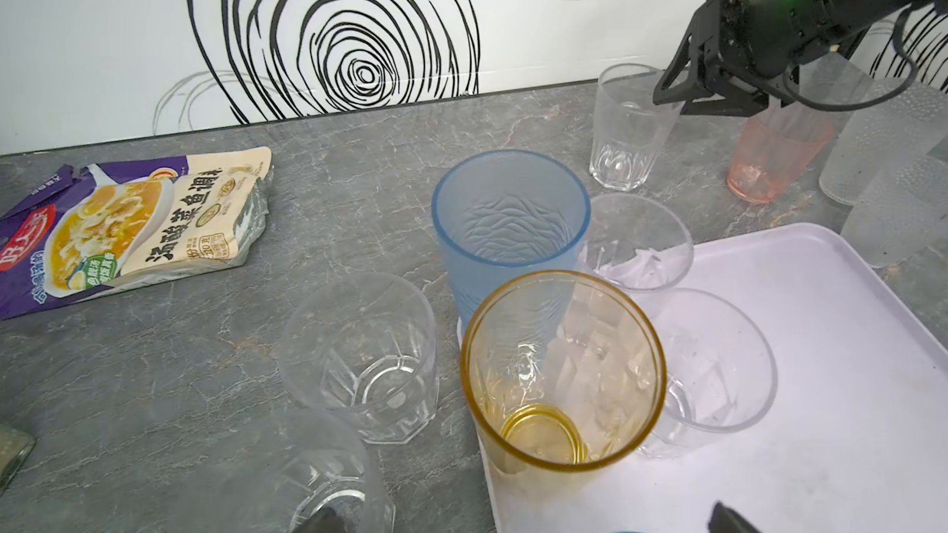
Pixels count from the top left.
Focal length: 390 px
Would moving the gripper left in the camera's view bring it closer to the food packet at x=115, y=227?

yes

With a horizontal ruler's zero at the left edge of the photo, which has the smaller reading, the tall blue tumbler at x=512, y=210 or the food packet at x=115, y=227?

the food packet

